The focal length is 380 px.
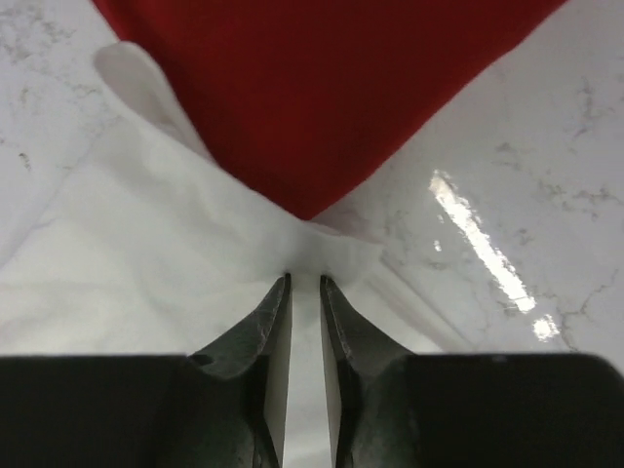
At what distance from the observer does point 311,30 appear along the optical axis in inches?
4.85

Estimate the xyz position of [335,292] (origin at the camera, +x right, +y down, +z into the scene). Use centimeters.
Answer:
(0.8, 1.9, 12.5)

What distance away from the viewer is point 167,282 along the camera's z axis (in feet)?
0.560

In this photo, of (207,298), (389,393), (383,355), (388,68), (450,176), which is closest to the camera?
(389,393)

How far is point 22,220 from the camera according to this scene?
0.627 ft

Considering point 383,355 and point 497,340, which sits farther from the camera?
point 497,340

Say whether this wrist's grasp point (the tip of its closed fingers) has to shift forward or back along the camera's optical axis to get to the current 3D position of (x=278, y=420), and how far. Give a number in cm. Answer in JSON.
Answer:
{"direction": "back", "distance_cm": 6.1}

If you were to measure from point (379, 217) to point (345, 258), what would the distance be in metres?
0.022

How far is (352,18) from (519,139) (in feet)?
0.245

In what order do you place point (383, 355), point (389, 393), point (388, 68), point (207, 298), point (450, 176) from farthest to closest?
point (207, 298) > point (450, 176) > point (388, 68) > point (383, 355) > point (389, 393)

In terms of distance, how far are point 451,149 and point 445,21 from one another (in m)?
0.046

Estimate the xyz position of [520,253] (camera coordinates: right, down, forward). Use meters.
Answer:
(0.082, 0.008, 0.148)

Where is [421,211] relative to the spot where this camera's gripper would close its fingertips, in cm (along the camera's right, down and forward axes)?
(4.6, -3.0, 0.3)

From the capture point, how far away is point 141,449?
0.096 ft

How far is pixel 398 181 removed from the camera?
0.151 m

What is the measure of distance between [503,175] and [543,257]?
0.036 meters

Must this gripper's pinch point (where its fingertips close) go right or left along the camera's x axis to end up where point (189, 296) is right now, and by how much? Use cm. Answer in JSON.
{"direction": "left", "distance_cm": 5.2}

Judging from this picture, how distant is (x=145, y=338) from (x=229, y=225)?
3.20 inches

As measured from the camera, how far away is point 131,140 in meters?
0.147

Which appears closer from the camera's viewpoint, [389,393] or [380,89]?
[389,393]

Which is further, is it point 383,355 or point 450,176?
point 450,176

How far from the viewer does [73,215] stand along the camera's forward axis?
17.0 centimetres

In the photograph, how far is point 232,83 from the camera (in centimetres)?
13.3

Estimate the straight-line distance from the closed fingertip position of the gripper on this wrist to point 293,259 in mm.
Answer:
12

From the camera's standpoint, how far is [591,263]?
0.473ft

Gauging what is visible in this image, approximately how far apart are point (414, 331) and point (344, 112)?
9.6cm

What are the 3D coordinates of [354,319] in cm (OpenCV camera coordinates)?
(1.2, 2.2, 10.1)
